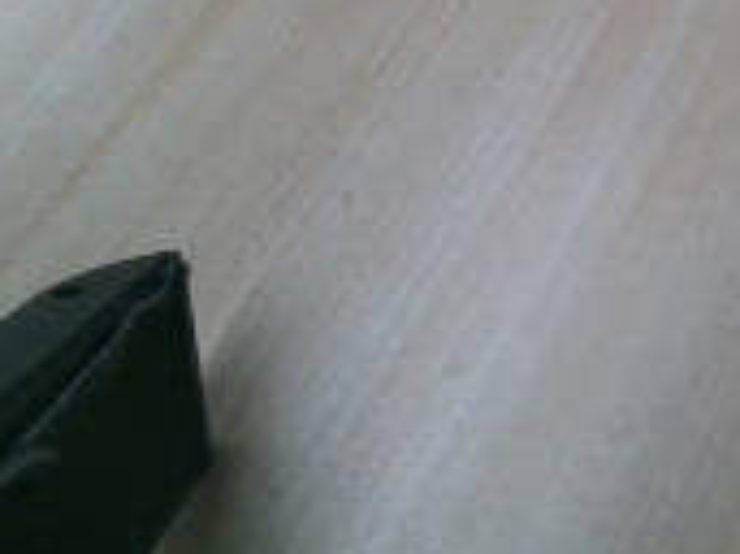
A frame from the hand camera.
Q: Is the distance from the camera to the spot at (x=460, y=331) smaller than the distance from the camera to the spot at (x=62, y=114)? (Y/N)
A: Y
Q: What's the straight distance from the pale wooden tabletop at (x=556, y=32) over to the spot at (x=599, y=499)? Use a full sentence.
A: A string stretched from the pale wooden tabletop at (x=556, y=32) to the spot at (x=599, y=499) would measure 0.07 m.
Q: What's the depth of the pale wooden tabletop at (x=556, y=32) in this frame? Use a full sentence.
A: The pale wooden tabletop at (x=556, y=32) sits 0.14 m from the camera.
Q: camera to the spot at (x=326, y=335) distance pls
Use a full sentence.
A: Seen from the camera, the spot at (x=326, y=335) lies at a depth of 0.13 m.
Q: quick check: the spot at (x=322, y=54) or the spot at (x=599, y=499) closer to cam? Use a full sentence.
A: Checking the spot at (x=322, y=54) against the spot at (x=599, y=499), the one with less depth is the spot at (x=599, y=499).
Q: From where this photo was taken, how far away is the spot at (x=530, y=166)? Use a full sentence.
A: The spot at (x=530, y=166) has a depth from the camera of 0.14 m.
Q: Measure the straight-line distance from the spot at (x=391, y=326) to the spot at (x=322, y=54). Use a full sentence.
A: As the crow flies, the spot at (x=391, y=326) to the spot at (x=322, y=54) is 0.05 m.
